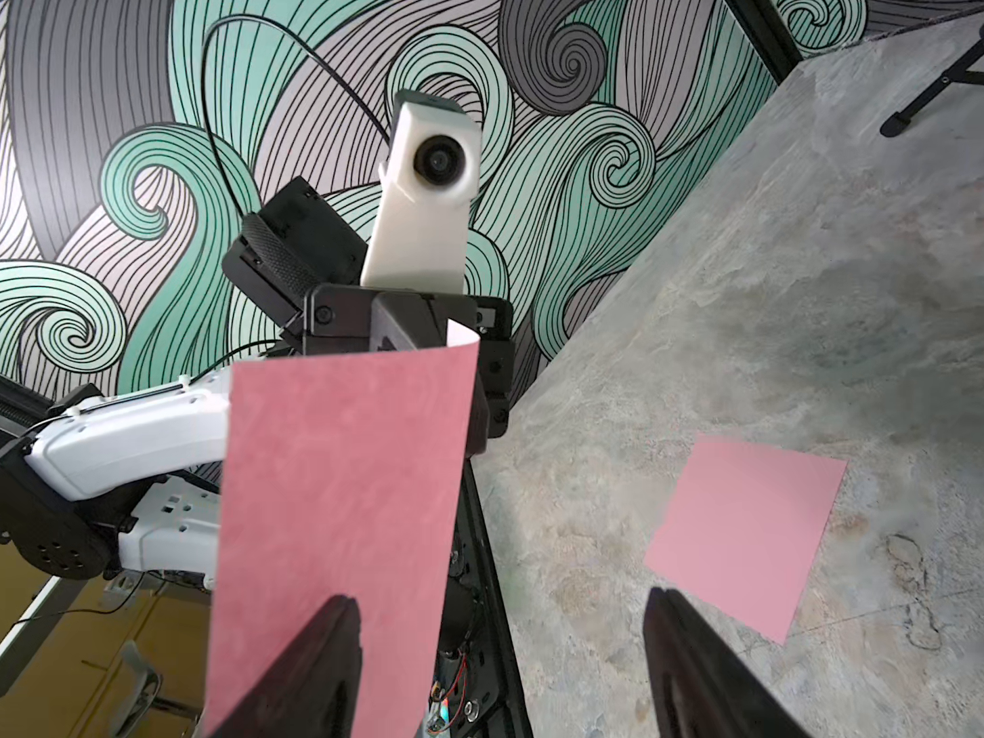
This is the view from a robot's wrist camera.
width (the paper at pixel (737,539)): 0.111 m
